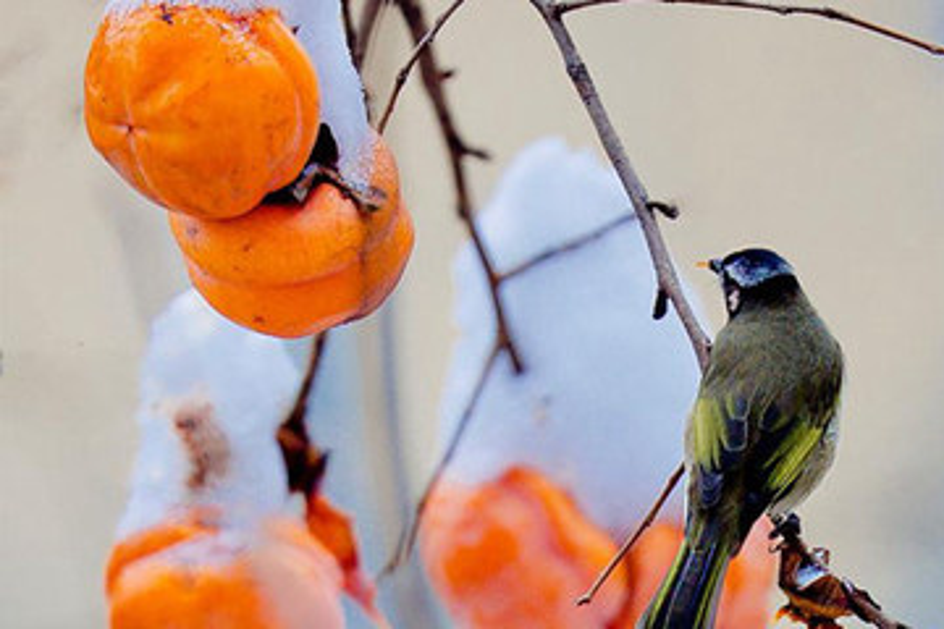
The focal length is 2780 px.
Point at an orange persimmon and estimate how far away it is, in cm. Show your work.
Pixel: (302, 258)
Opposite edges: (192, 281), (413, 231)
Apparent span = sqrt((413 - 192)^2 + (281 - 231)^2) = 227 px
Real span ≈ 7.0 cm
Distance = focal length * real span / apparent span = 2780 * 7.0 / 227 = 85.7 cm
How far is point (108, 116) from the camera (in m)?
0.82
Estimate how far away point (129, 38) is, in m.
0.81
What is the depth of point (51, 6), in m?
1.04
